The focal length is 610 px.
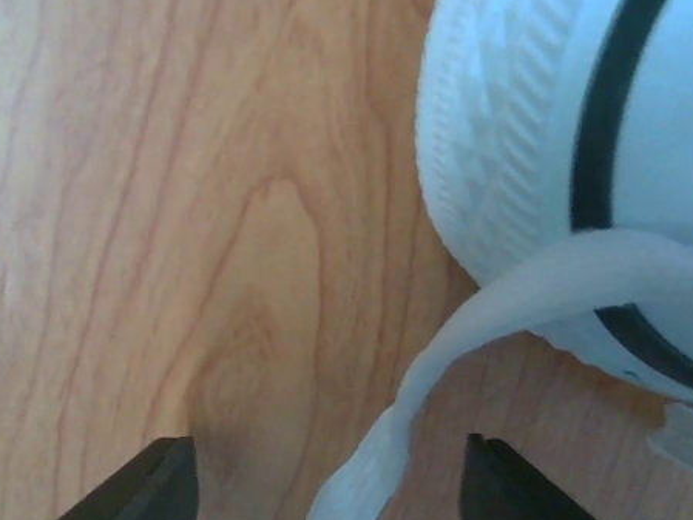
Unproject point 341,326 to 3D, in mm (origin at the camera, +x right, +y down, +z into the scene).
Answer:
(-1, 11, 101)

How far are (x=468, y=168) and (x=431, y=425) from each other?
0.058 metres

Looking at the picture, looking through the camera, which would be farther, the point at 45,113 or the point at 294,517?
the point at 294,517

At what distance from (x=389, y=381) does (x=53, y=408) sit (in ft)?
0.183

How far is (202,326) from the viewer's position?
0.317ft

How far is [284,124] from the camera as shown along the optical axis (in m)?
0.090

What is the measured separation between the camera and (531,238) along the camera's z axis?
0.064 meters

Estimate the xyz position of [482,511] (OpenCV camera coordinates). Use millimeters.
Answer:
(18, 33, 79)

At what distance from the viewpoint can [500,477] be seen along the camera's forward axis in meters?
0.074

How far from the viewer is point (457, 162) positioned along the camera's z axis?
6.8cm

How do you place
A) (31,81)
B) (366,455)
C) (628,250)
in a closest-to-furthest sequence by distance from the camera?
(628,250), (31,81), (366,455)

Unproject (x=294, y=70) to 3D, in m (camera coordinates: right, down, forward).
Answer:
(-0.008, -0.028, 0.088)

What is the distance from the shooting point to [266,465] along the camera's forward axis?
0.106 metres

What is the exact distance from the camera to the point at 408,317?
0.103 metres

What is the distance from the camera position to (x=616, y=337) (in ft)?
0.231

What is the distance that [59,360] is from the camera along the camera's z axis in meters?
0.094

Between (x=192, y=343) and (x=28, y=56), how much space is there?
48 millimetres

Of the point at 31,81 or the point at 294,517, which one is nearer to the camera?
the point at 31,81

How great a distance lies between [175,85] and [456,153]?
0.043m

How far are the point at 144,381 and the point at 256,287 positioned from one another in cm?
2.4

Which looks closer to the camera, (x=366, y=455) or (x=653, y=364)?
(x=653, y=364)

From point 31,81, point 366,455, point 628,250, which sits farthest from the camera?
point 366,455
